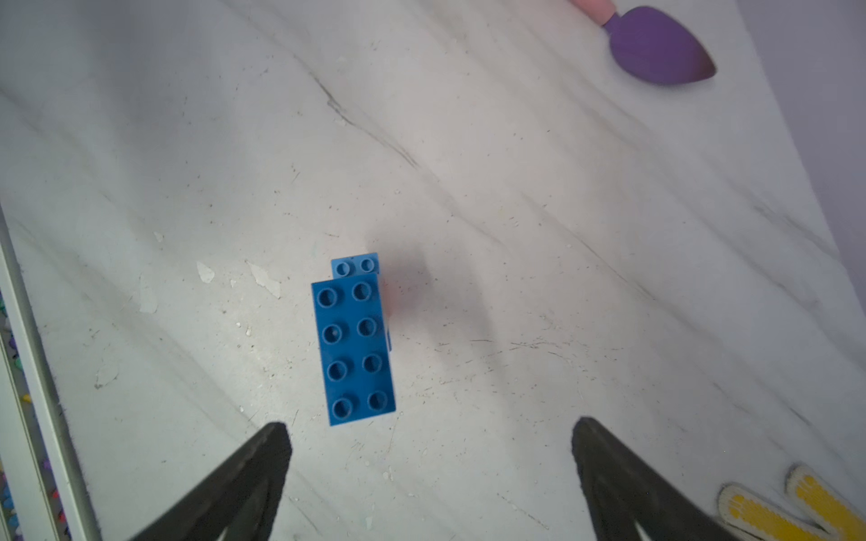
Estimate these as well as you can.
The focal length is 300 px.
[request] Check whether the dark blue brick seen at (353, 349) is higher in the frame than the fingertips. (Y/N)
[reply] Y
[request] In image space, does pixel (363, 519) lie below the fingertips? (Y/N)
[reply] Y
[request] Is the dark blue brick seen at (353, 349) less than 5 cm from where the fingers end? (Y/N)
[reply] N
